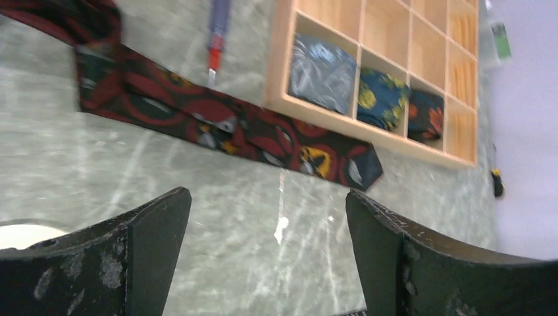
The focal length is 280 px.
additional distance point (354, 290) beyond point (305, 106) = 85 mm
point (118, 181) range from camera = 268 mm
point (544, 62) depth value = 660 mm
distance point (287, 110) to point (354, 290) = 279 mm
